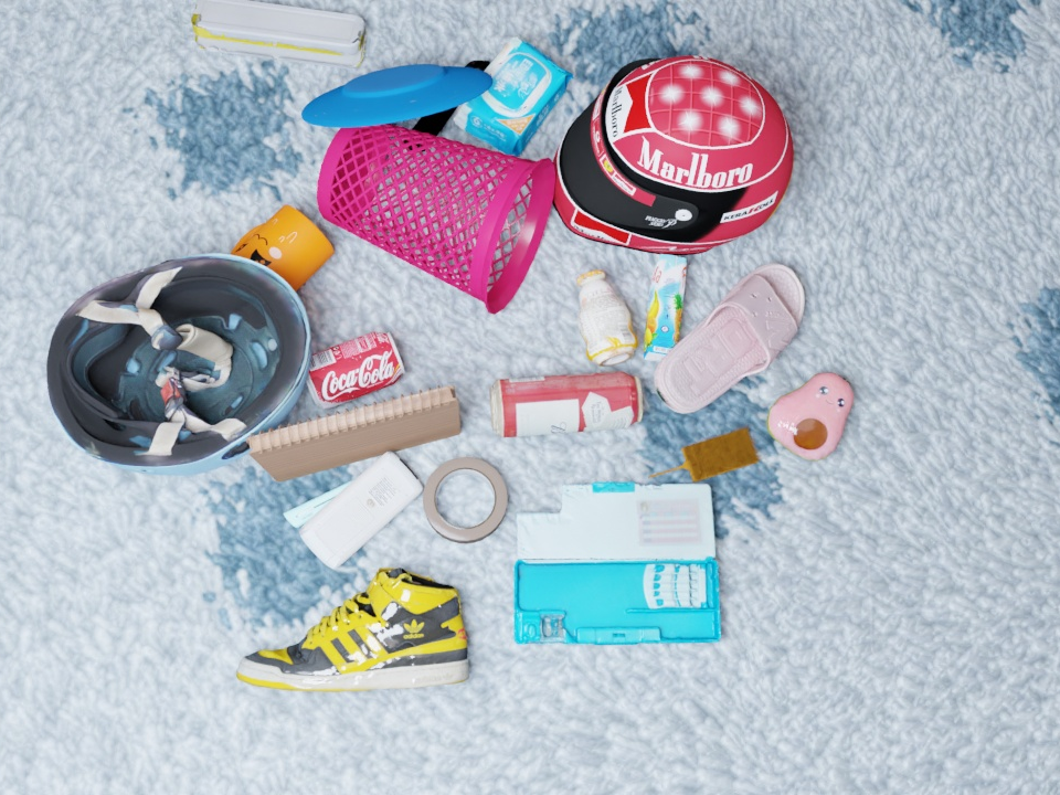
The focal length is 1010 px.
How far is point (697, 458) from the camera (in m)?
1.167
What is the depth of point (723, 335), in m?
1.142
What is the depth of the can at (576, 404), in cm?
115.3
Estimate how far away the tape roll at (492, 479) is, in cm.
113.3
